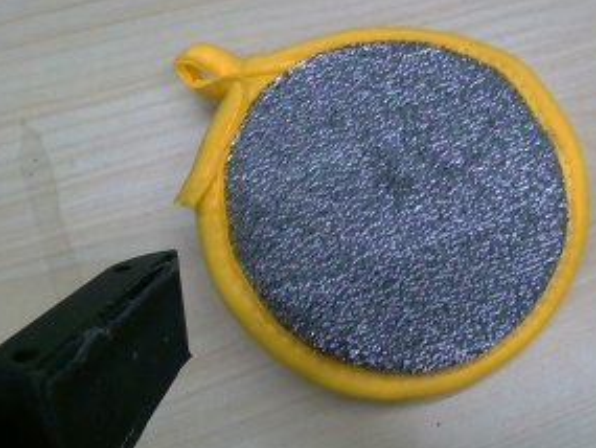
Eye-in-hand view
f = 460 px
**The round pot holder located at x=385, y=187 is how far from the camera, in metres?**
around 0.140 metres

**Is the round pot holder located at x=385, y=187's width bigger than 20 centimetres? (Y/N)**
N

